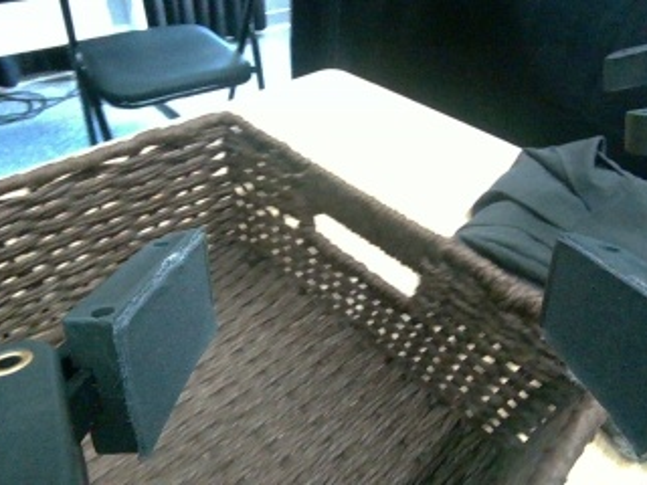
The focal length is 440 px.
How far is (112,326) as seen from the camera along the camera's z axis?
0.066 meters

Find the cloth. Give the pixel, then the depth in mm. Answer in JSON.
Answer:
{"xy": [637, 217], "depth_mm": 370}

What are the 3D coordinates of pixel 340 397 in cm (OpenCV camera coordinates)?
(1.1, 9.6, 27.1)

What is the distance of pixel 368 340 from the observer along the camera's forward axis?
295 millimetres

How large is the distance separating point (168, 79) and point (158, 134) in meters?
0.841

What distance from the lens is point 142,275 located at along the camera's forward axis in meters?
0.080

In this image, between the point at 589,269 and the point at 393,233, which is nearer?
the point at 589,269

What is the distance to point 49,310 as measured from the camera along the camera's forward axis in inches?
11.01

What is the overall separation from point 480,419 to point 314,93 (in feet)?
1.571

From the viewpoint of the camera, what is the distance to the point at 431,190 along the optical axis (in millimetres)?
444

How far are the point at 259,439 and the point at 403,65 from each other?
4.986 feet

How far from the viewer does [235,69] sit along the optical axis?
1093 mm

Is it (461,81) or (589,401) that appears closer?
(589,401)

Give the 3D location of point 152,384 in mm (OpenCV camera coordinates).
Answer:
(-29, 24, 76)

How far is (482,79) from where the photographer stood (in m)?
1.346

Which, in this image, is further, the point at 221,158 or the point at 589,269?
the point at 221,158

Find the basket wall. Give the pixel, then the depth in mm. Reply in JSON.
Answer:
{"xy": [364, 217], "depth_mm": 235}

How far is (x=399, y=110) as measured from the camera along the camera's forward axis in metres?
0.576

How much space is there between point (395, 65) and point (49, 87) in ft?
4.783
